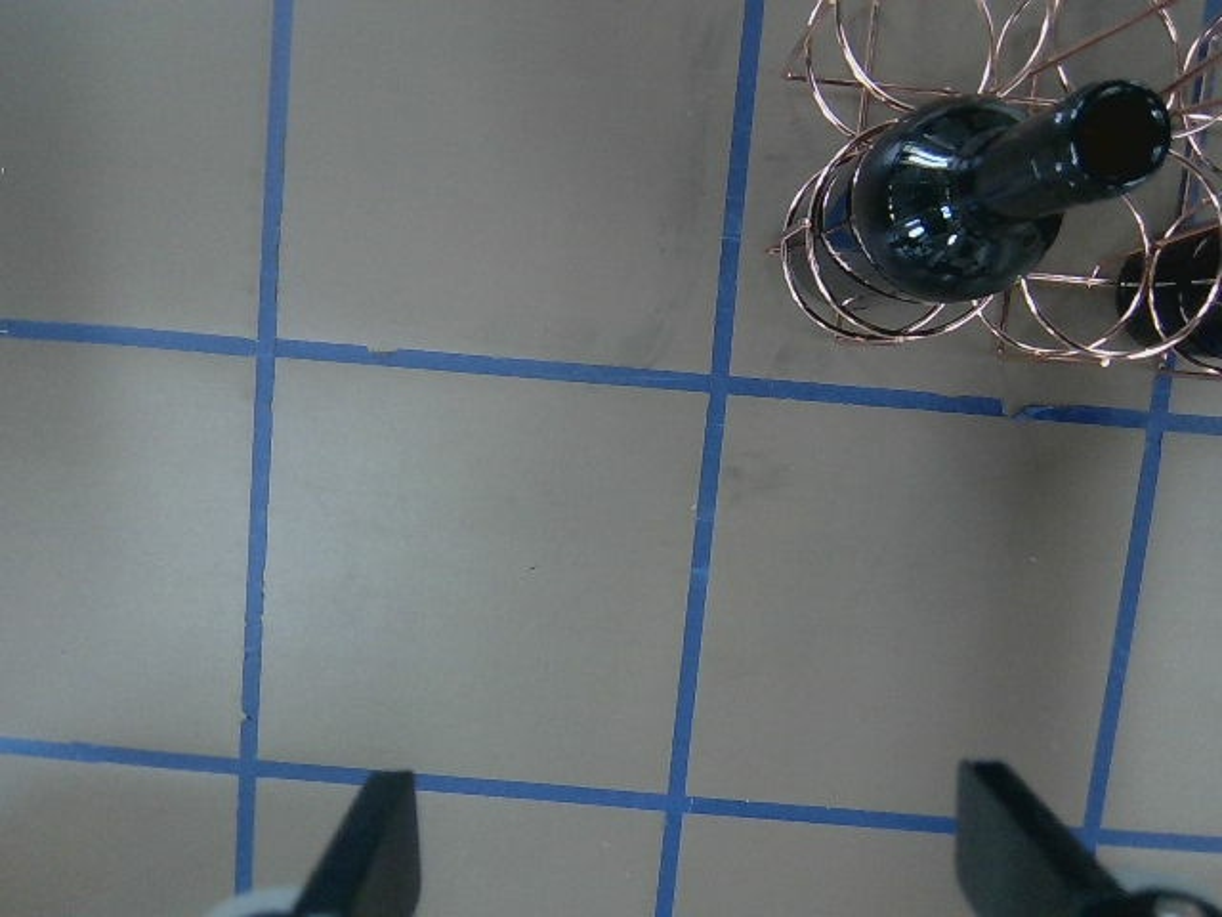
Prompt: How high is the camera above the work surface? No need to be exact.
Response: 48 centimeters.

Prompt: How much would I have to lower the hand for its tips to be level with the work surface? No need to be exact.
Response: 33 centimeters.

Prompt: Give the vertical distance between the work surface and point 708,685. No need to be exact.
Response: 0 centimeters.

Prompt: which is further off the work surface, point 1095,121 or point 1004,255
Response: Point 1095,121.

